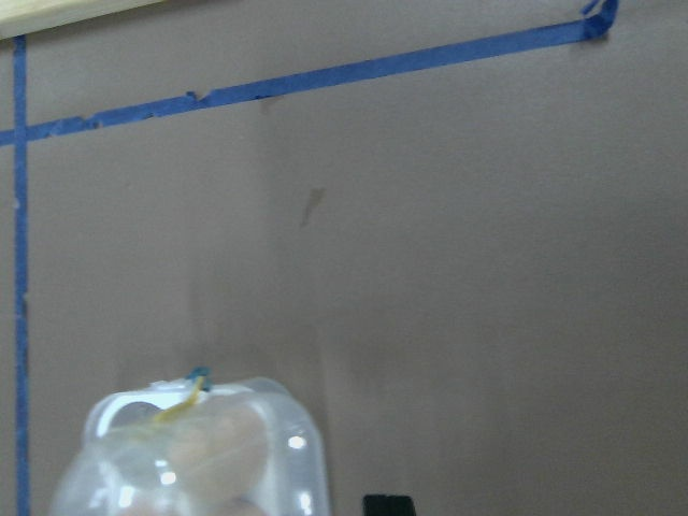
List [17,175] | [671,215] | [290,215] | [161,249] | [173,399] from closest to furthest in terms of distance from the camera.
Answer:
[671,215] < [173,399] < [290,215] < [161,249] < [17,175]

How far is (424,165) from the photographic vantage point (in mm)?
248

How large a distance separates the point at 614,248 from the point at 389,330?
0.109 meters

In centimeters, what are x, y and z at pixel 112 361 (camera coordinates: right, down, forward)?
(-13.6, 6.2, 29.1)

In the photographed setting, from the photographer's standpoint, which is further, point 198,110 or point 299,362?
point 198,110

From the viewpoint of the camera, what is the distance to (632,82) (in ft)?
0.735

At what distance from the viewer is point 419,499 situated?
23.8 centimetres

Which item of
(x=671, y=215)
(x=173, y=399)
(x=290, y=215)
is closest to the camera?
(x=671, y=215)

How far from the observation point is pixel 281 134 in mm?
271

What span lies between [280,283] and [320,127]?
0.282ft

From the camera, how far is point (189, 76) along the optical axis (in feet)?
0.948

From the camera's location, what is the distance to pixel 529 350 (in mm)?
229

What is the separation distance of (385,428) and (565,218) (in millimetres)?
132

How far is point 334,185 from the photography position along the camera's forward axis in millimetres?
260

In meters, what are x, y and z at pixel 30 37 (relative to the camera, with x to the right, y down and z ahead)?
(-0.207, -0.144, 0.325)

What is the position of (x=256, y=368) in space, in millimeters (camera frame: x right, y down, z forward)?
(-47, 60, 265)

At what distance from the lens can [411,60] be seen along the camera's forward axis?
0.832ft

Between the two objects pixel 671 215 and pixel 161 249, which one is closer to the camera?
pixel 671 215

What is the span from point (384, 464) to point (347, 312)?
3.02 inches

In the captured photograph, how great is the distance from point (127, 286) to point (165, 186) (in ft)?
0.206

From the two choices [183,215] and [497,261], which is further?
[183,215]

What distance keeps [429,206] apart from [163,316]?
0.161 m

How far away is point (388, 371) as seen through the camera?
0.246 metres
